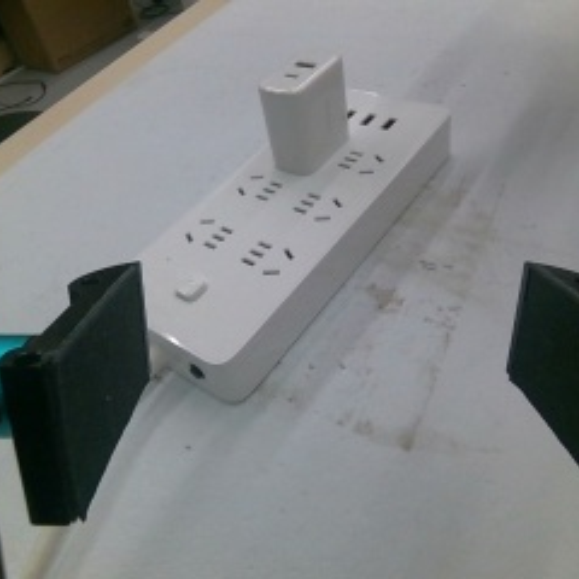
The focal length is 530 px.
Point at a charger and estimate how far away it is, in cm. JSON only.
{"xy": [305, 112], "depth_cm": 26.9}
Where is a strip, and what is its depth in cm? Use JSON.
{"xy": [302, 254], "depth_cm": 24.6}
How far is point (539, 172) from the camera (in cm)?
30.5
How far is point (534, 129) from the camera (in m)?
0.337
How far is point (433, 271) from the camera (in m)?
0.265
